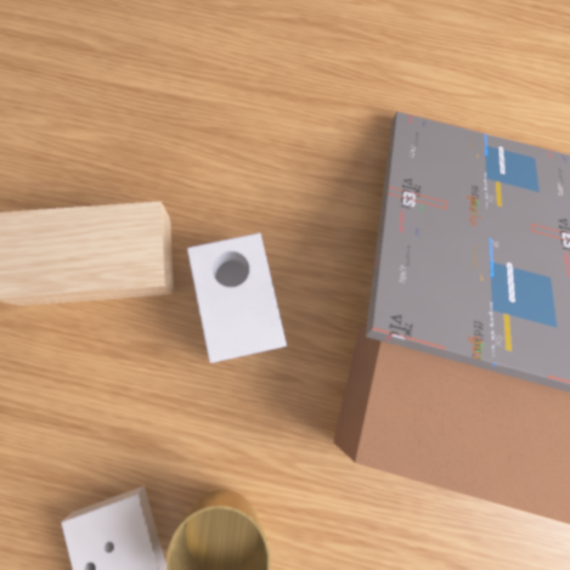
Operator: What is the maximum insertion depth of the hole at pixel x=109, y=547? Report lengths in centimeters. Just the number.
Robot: 0.7
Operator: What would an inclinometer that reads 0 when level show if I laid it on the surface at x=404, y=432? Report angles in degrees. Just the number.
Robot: 0
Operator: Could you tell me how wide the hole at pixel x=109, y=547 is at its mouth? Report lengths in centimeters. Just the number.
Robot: 0.6
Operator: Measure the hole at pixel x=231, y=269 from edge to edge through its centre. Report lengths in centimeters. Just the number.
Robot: 2.2
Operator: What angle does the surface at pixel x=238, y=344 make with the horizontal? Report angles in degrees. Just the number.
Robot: 0
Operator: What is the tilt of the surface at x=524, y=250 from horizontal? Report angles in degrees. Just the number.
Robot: 19
